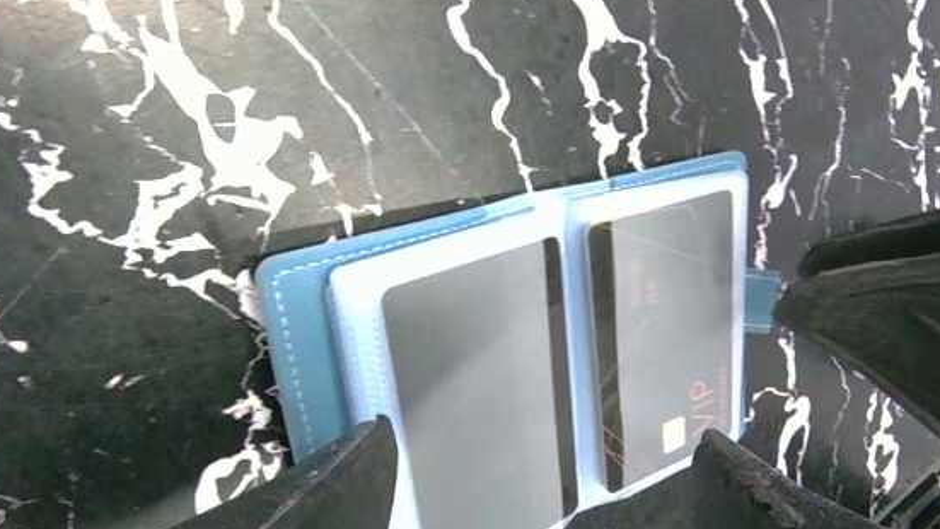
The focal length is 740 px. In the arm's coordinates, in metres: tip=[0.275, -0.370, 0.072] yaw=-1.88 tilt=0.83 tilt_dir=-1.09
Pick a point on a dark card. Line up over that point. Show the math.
Dark card: at (661, 253)
Going straight down, the gripper lands at: (448, 386)
Error right in the picture ≈ 0.072 m
Error up in the picture ≈ 0.023 m
Picture right, in the arm's axes = (cos(yaw), sin(yaw)) = (cos(-1.88), sin(-1.88)) = (-0.304, -0.953)
Picture up, in the arm's axes = (-sin(yaw), cos(yaw)) = (0.953, -0.304)
Move = error right · picture right + error up · picture up = 0.072 · (-0.304, -0.953) + 0.023 · (0.953, -0.304) = (0.000, -0.076) m
New position = tip + move = (0.275, -0.370) + (0.000, -0.076) = (0.275, -0.446) m
Distance to move = √(0.000² + (-0.076)²) = 0.076 m
Already lined up (within 0.02 m)? 0.076 ≥ 0.02, so no
